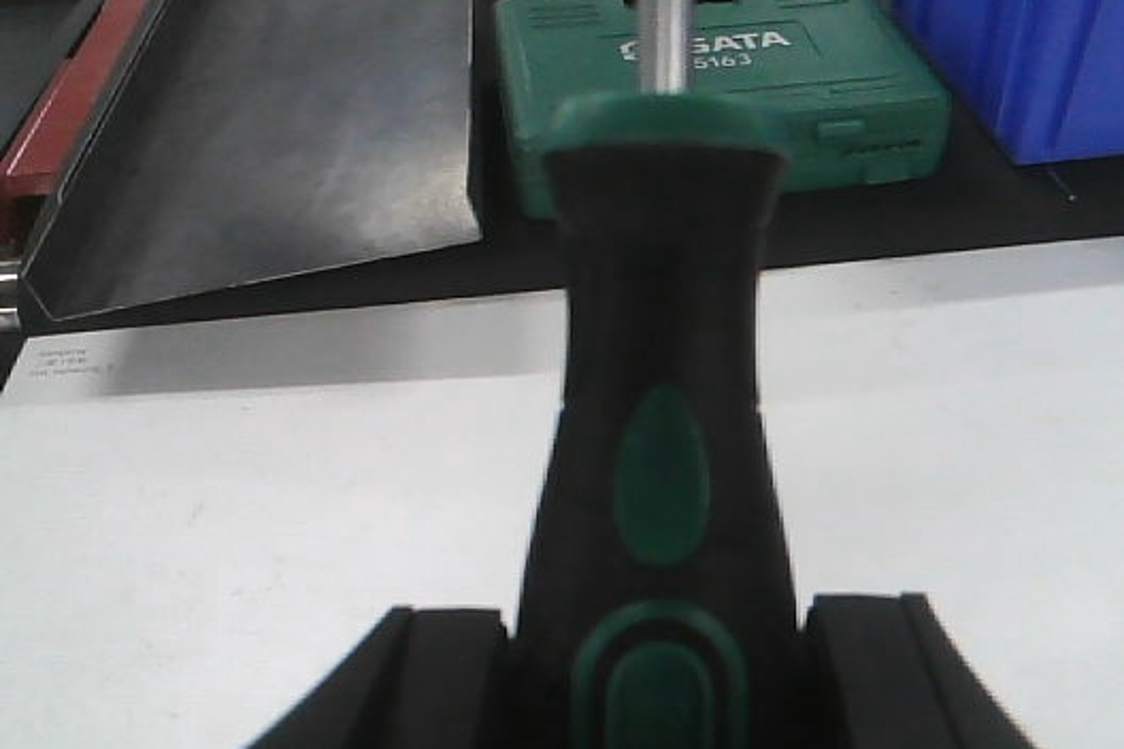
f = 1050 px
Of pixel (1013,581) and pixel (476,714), pixel (1013,581) is lower.
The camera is 491mm above the tabletop.
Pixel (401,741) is 413mm above the tabletop.
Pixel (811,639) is 407mm above the tabletop.
